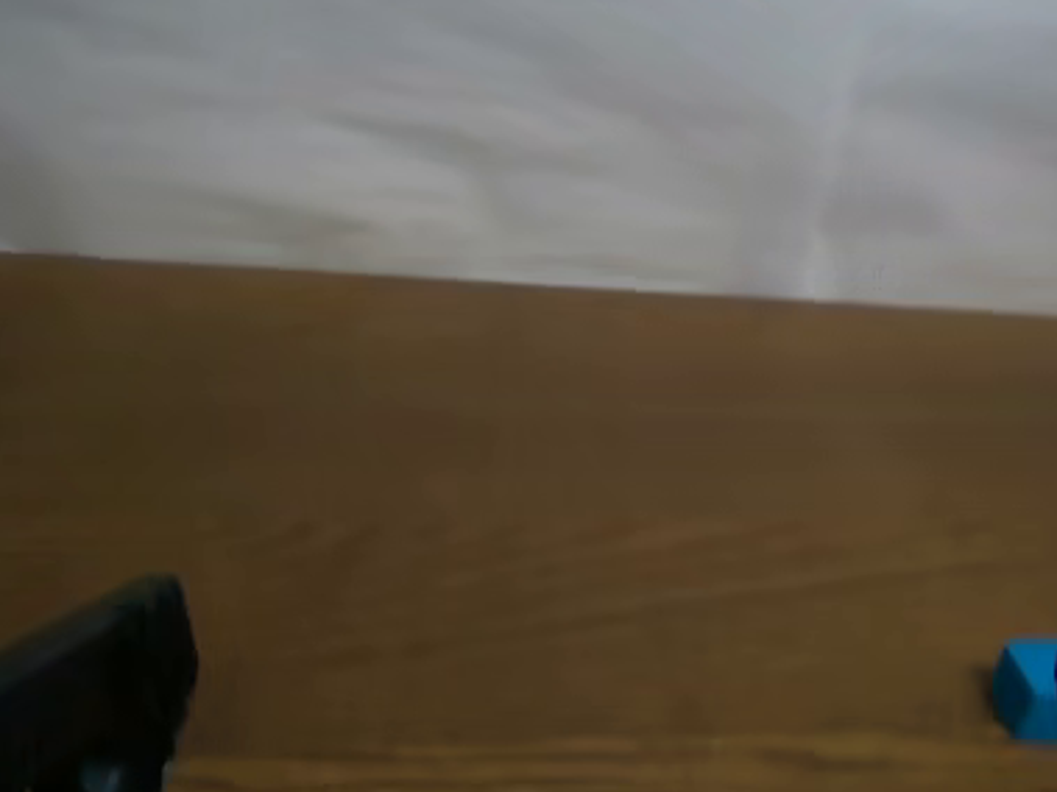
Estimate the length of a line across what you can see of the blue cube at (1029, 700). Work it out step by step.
True size ≈ 3.8 cm
Edge pixels: (1029, 640), (1029, 743)
Size in pixels = 743 - 640 = 103 px
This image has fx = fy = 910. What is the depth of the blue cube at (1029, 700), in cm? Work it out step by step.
Depth = focal length · true size / size in pixels = 910 · 3.8 / 103 = 33.6 cm
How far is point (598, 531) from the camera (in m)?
0.43
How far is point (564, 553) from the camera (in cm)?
41.7
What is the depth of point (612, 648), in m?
0.37
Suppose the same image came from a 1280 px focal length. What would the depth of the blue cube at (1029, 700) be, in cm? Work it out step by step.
Depth = focal length · true size / size in pixels = 1280 · 3.8 / 103 = 47.2 cm
